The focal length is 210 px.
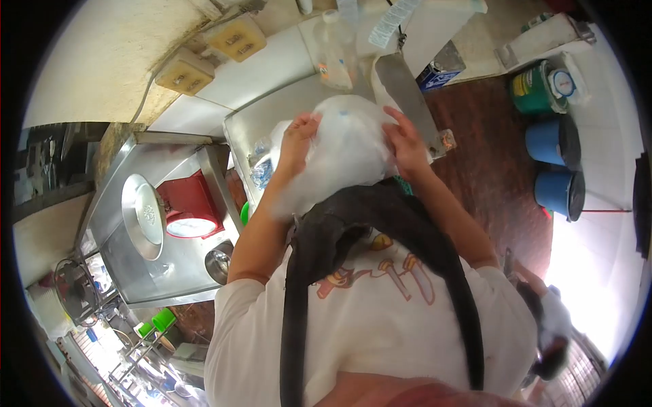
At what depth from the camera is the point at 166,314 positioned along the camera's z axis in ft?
5.91

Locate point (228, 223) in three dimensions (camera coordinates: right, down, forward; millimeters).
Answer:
(-390, 65, 726)

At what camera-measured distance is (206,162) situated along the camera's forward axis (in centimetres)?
68.0

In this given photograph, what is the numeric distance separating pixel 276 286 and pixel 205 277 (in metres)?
0.84

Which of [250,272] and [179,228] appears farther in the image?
[179,228]

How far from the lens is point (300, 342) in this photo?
0.17 metres

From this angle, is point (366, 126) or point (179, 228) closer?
point (366, 126)

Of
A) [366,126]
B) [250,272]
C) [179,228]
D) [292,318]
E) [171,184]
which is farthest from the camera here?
[179,228]

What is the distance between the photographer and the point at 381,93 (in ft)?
1.92

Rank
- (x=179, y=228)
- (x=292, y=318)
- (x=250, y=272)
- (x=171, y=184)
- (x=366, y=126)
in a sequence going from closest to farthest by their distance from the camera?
(x=292, y=318), (x=366, y=126), (x=250, y=272), (x=171, y=184), (x=179, y=228)

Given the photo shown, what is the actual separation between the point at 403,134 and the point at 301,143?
19.8cm

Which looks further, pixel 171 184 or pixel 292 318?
pixel 171 184

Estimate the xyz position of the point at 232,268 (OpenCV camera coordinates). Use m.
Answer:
(-0.193, 0.122, 0.366)

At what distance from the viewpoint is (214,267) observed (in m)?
0.75

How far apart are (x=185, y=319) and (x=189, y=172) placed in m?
2.61

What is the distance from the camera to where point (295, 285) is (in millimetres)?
225

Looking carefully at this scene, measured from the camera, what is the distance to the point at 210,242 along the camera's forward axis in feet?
2.54

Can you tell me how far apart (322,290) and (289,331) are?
59mm

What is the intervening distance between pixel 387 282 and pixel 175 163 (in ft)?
3.36

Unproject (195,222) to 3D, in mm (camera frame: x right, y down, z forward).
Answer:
(-506, 62, 662)

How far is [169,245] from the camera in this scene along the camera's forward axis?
835 mm

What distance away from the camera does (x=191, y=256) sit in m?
0.82

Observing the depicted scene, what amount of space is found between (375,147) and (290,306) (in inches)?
10.00
